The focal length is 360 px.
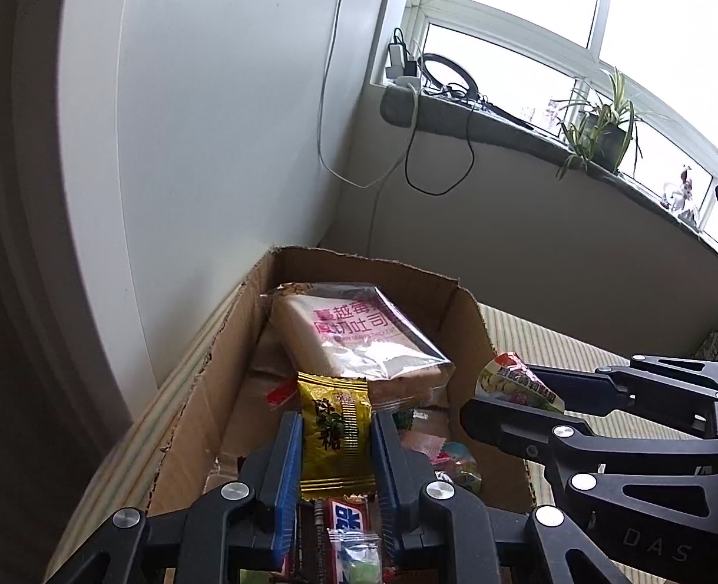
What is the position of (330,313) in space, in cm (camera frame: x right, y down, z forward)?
(-1.9, 1.4, 23.6)

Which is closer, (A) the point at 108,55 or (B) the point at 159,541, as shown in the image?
(B) the point at 159,541

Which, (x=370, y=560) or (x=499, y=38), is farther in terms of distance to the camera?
(x=499, y=38)

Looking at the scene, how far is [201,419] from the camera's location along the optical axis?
0.159 meters

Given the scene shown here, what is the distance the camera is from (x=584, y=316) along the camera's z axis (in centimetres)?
75.4

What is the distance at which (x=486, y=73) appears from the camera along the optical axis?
116.9 cm

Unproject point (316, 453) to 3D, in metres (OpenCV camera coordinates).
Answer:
(-0.013, 0.050, 0.103)

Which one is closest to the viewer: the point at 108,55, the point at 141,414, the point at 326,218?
the point at 108,55

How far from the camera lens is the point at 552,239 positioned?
69.2 centimetres

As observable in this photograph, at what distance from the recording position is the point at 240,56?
0.208m

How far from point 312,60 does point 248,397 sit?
35.0 cm

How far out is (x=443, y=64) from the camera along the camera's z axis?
1.057 m

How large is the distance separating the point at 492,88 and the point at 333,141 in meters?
1.025

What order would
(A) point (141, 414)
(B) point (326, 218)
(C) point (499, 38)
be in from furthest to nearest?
(C) point (499, 38) → (B) point (326, 218) → (A) point (141, 414)

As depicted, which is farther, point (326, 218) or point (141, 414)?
point (326, 218)

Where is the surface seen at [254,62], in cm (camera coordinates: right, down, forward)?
(-7.6, -17.8, 22.9)

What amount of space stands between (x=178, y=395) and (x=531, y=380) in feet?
0.703

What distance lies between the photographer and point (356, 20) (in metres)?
0.434

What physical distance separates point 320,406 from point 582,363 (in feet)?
1.182

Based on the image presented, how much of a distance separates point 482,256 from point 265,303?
0.590m

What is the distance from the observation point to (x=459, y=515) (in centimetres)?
6.3

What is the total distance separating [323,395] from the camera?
0.115m

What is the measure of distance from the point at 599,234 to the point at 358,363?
0.723m
